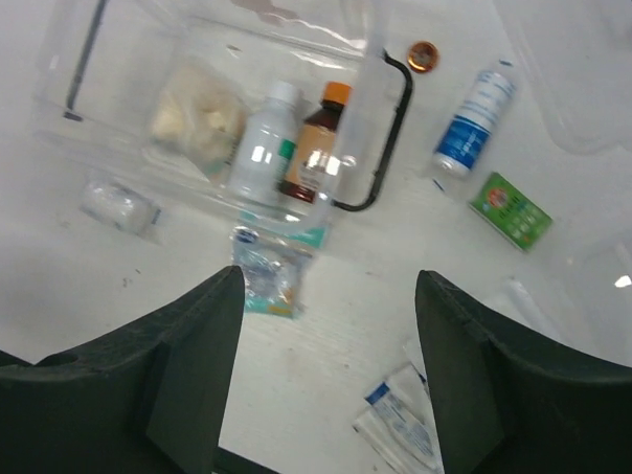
- Locate the brown bottle first; is the green box at (520, 220) on its left or right side in the image? Return JSON.
- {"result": "right"}
- Would the fingertips end up short of the green box at (520, 220) if the gripper moved forward exactly 250 mm? Return JSON.
- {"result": false}
- Say the robot moves its gripper 220 mm forward in the direction it's pointing. Would the fingertips end up past where they'd be level with the brown bottle? Return JSON.
- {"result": true}
